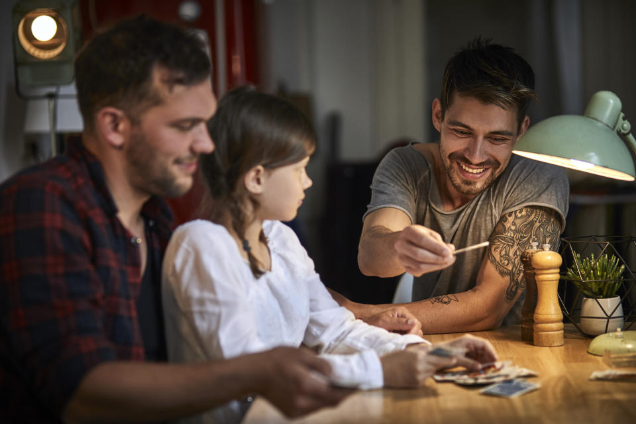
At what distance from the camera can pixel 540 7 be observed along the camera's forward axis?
4977 mm

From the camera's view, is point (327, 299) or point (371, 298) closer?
point (327, 299)

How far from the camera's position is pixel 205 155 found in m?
1.39

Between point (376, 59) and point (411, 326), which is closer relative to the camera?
point (411, 326)

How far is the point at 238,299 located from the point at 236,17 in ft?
9.29

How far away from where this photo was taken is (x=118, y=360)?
3.75ft

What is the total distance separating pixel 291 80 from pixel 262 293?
425 cm

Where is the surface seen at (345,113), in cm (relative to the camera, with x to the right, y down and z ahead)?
(23, -83, 553)

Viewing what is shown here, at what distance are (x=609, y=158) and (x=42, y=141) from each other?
2.73 metres

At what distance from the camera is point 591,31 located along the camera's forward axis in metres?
4.80

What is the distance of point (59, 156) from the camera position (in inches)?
49.7

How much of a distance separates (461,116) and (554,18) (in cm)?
353

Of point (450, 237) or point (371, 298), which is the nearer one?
point (450, 237)

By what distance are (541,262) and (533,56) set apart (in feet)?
13.1

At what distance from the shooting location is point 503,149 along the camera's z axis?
1.87 meters

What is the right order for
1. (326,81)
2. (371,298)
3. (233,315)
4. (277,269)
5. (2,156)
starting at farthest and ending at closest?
(326,81) > (371,298) > (2,156) > (277,269) > (233,315)

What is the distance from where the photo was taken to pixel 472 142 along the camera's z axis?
73.8 inches

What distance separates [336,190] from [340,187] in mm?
68

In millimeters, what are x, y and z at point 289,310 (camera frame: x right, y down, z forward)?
(-63, 221, 1472)

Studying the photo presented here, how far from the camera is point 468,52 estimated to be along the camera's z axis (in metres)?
1.98

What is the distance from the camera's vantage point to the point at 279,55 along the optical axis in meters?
5.31

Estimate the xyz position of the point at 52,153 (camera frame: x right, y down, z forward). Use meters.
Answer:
(-1.17, -0.26, 2.88)

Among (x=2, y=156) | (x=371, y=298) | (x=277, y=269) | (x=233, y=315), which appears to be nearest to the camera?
(x=233, y=315)
